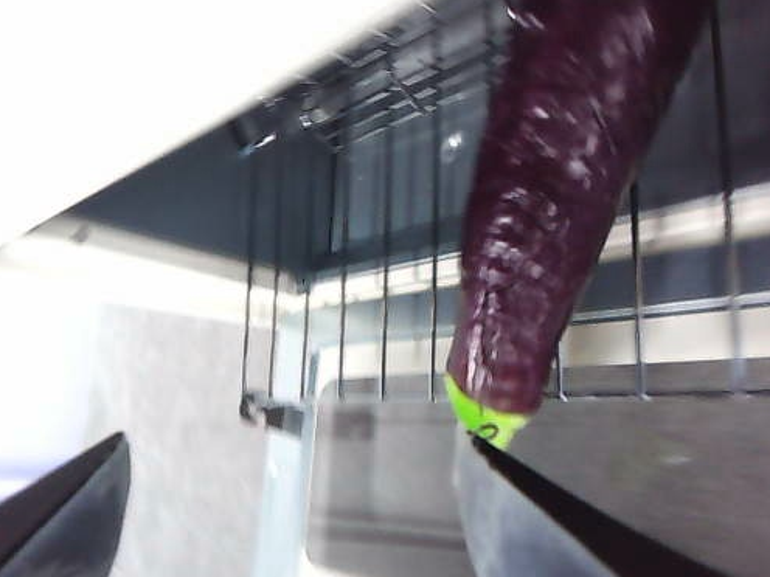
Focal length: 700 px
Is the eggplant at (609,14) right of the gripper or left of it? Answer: right
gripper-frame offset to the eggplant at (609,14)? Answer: right 0.067 m / up 0.078 m / forward 0.050 m
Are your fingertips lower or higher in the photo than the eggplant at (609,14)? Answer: lower
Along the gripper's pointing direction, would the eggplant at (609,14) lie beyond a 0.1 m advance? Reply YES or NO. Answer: NO
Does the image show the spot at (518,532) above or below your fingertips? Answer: below
